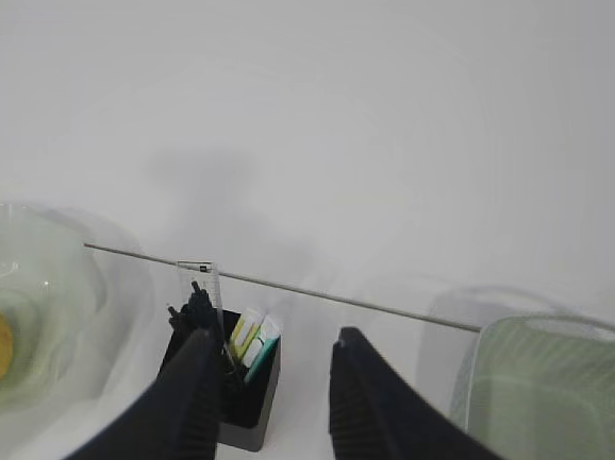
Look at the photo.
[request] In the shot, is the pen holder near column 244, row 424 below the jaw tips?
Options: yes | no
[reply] yes
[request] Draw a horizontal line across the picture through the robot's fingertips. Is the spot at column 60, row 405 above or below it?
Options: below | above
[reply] below
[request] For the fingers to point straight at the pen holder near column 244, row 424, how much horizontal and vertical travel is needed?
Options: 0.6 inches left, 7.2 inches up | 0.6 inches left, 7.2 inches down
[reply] 0.6 inches left, 7.2 inches down
